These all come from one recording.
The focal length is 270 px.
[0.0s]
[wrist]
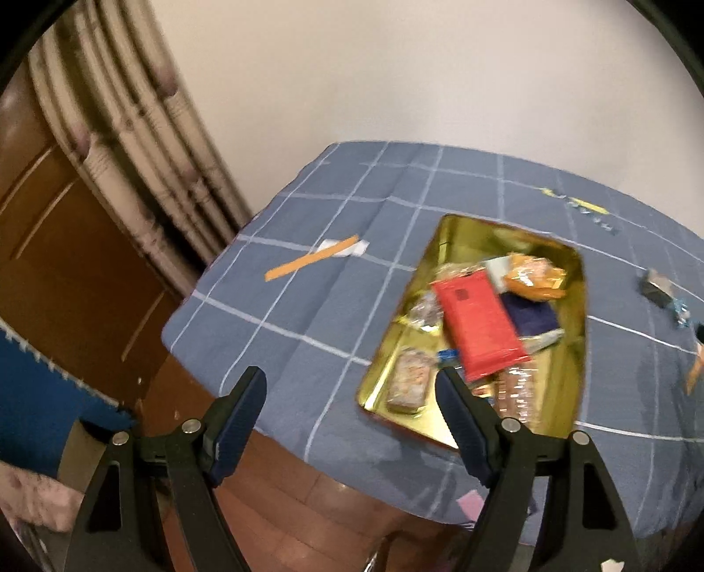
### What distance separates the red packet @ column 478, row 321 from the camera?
Approximately 0.220 m.

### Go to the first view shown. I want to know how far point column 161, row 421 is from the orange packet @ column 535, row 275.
Approximately 1.225 m.

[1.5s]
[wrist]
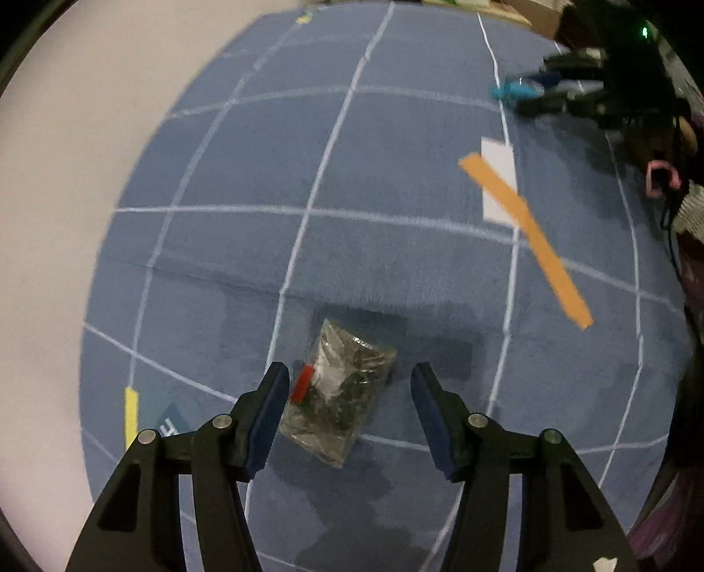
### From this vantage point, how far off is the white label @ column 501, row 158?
Approximately 0.141 m.

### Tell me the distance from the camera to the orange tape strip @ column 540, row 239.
Approximately 0.130 m.

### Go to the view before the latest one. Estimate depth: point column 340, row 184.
Approximately 0.467 m.

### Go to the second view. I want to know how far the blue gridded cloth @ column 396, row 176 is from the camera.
Approximately 0.149 m.

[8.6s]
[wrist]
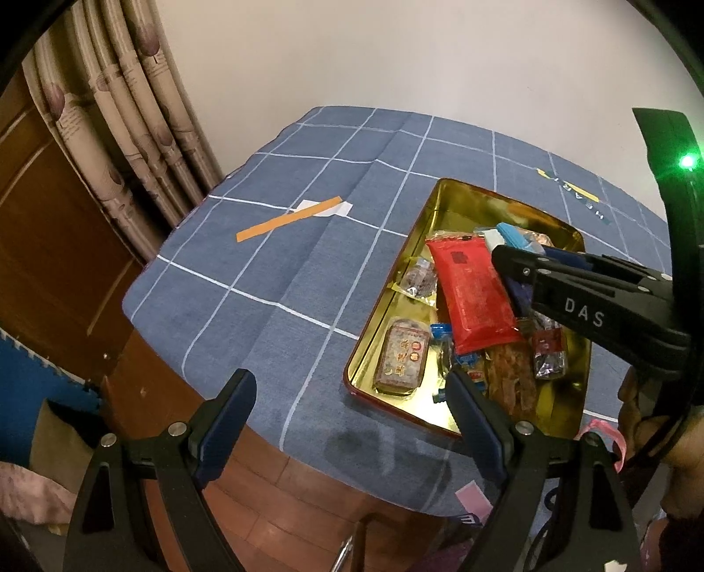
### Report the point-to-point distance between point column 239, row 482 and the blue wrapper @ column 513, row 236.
Approximately 0.831 m.

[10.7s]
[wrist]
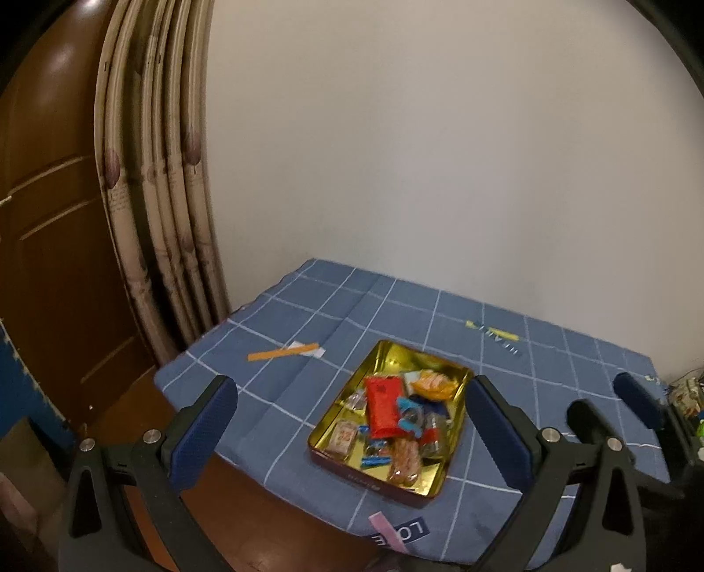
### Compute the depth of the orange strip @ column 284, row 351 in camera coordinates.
Approximately 0.496 m.

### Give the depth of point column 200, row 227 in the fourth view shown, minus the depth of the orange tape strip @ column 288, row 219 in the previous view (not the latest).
0.626 m.

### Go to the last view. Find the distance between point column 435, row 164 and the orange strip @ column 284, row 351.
Approximately 0.531 m.

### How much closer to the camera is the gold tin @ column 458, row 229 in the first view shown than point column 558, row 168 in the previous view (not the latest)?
0.048 m.

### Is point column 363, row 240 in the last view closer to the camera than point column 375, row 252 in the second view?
No.

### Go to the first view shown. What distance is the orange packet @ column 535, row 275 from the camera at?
Approximately 0.219 m.

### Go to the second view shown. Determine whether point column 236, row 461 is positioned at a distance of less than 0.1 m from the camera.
Yes.

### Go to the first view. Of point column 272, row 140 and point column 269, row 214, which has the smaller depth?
Point column 269, row 214.

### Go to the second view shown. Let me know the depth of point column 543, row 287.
Approximately 0.125 m.

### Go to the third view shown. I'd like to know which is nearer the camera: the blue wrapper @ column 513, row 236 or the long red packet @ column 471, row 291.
The blue wrapper.

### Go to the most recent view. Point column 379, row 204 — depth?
Approximately 0.671 m.

